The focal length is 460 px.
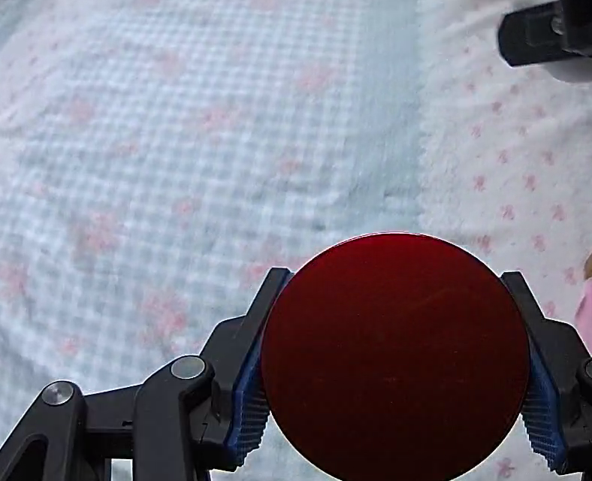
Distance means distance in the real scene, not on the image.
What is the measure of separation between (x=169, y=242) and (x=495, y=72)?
0.379 meters

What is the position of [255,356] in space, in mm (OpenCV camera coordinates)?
(-9, 24, 92)

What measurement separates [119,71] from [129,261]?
24.8 cm

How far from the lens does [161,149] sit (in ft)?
1.423

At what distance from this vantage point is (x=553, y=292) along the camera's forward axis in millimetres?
332

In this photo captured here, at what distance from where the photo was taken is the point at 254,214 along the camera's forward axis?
39.4 centimetres

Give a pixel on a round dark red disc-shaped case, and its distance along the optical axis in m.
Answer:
[394,362], 0.082 m

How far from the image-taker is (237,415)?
0.078m

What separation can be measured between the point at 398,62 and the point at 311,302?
442 millimetres

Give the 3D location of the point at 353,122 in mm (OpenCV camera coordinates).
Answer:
(54, -113, 432)

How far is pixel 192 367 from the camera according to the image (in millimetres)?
85

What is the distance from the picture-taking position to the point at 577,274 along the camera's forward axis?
1.101 feet

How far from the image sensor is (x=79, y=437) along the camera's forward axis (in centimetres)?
7.0

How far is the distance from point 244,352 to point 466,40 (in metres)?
0.506

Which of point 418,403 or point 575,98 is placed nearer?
point 418,403

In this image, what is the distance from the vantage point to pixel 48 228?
402mm

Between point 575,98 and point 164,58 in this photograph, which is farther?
point 164,58
